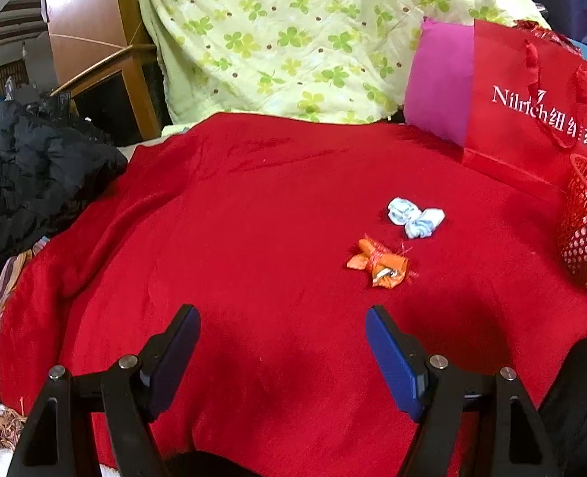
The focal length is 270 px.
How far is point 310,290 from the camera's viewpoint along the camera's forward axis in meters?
0.307

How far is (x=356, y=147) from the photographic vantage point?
1.959ft

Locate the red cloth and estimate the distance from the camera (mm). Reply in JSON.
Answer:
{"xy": [239, 223], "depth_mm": 426}

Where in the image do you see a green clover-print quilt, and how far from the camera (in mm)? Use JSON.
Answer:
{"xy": [303, 29], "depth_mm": 785}

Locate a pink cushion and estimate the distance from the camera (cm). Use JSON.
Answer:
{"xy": [437, 85], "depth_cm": 53.6}

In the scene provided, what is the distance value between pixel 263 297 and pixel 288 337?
0.063 m

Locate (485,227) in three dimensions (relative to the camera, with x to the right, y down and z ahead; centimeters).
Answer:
(30.1, -1.8, 33.7)

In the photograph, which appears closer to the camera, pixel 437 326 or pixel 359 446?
pixel 359 446

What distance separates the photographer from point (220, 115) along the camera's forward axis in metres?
0.672

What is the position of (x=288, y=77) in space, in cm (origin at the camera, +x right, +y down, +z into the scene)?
(-1.1, -59.1, 84.8)

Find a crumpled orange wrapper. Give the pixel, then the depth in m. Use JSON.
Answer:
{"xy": [379, 264], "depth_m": 0.296}

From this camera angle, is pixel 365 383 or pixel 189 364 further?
pixel 189 364

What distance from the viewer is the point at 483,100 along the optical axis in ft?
1.210

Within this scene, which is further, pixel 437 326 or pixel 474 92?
pixel 474 92

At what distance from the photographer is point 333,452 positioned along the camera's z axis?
0.177 meters

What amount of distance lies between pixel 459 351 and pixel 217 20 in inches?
45.80

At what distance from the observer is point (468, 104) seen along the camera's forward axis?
0.467m

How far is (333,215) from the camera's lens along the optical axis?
40.5cm

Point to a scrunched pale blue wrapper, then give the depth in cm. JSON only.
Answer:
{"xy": [414, 215], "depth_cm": 34.0}

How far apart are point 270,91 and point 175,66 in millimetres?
432

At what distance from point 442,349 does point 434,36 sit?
0.772m

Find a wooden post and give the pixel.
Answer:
(87, 29)

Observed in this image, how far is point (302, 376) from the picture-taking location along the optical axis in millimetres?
234
